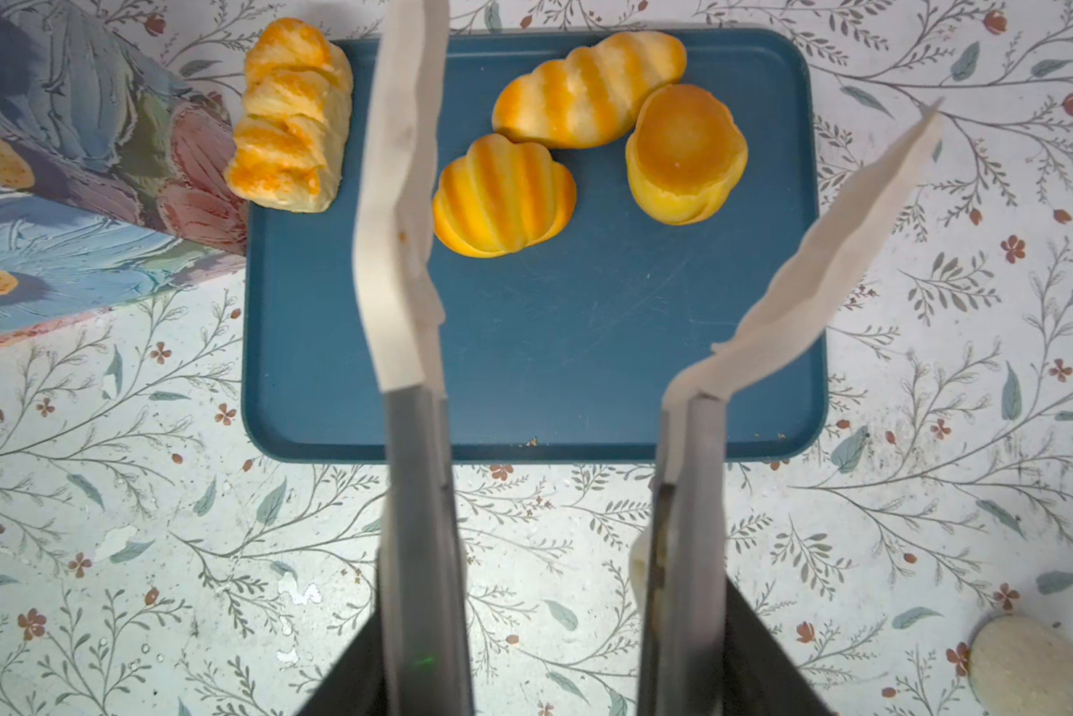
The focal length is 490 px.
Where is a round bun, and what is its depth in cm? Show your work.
Pixel: (684, 154)
Edge pixels: (632, 134), (739, 180)
Size in the image = √((739 − 632)² + (180 − 134)²) = 116 px
Physical size ≈ 6.6 cm
Depth = focal length × physical size ÷ size in the image = 490 × 6.6 ÷ 116 = 27.9 cm
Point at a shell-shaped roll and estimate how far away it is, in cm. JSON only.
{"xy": [504, 196], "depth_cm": 28.4}
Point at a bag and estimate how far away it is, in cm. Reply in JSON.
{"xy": [11, 174], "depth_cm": 19.6}
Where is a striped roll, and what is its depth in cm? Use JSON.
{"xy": [590, 88], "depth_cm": 30.0}
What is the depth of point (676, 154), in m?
0.276
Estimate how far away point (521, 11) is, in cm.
35.3
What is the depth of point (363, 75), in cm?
34.5
